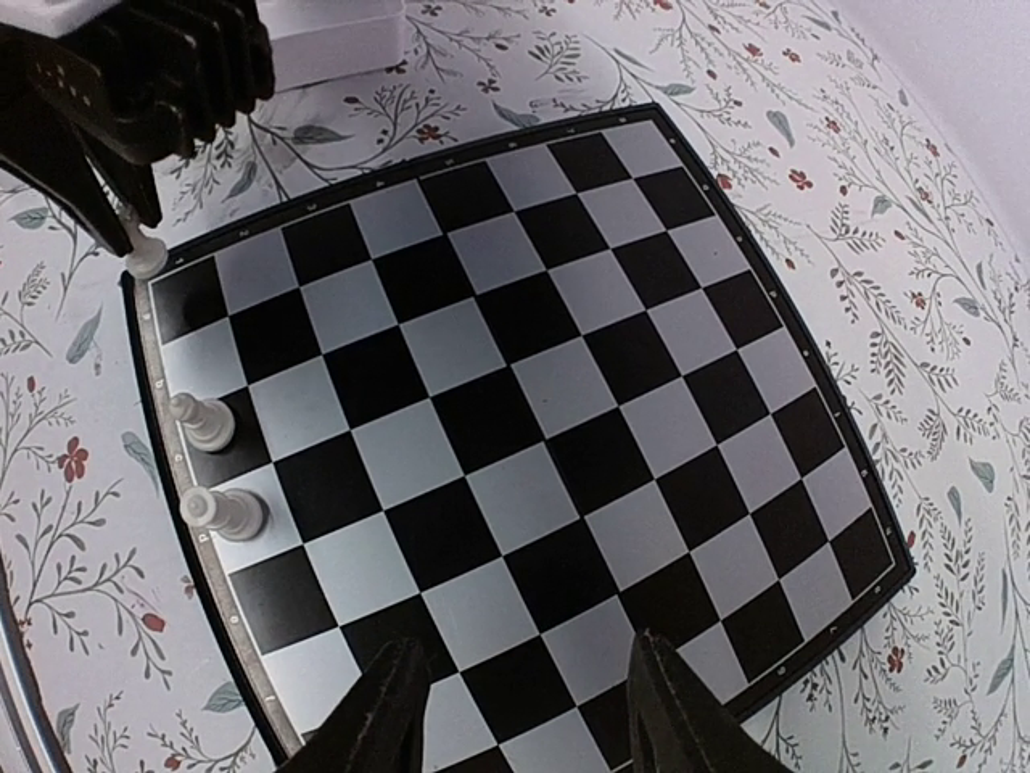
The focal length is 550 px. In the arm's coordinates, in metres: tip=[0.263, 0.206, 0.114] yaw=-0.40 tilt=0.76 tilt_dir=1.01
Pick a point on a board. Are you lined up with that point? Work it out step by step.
Board: pixel (544, 427)
Going straight down, the gripper lands at: (485, 614)
Error right in the picture ≈ 0.023 m
Error up in the picture ≈ 0.067 m
Picture right, in the arm's axes = (cos(yaw), sin(yaw)) = (cos(-0.40), sin(-0.40)) = (0.921, -0.389)
Picture up, in the arm's axes = (-sin(yaw), cos(yaw)) = (0.389, 0.921)
Move = error right * picture right + error up * picture up = 0.023 * (0.921, -0.389) + 0.067 * (0.389, 0.921) = (0.047, 0.053) m
Goal = tip + move = (0.263, 0.206) + (0.047, 0.053) = (0.310, 0.259) m
Length of the move = sqrt(0.047^2 + 0.053^2) = 0.071 m
Lined up (within 0.02 m)? 0.071 >= 0.02, so no
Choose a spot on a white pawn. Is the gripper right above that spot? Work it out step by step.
White pawn: pixel (210, 425)
Going straight down, the gripper lands at: (485, 614)
Error right in the picture ≈ -0.099 m
Error up in the picture ≈ 0.061 m
Picture right, in the arm's axes = (cos(yaw), sin(yaw)) = (cos(-0.40), sin(-0.40)) = (0.921, -0.389)
Picture up, in the arm's axes = (-sin(yaw), cos(yaw)) = (0.389, 0.921)
Move = error right * picture right + error up * picture up = -0.099 * (0.921, -0.389) + 0.061 * (0.389, 0.921) = (-0.067, 0.095) m
Goal = tip + move = (0.263, 0.206) + (-0.067, 0.095) = (0.196, 0.301) m
Length of the move = sqrt((-0.067)^2 + 0.095^2) = 0.116 m
Lined up (within 0.02 m)? 0.116 >= 0.02, so no
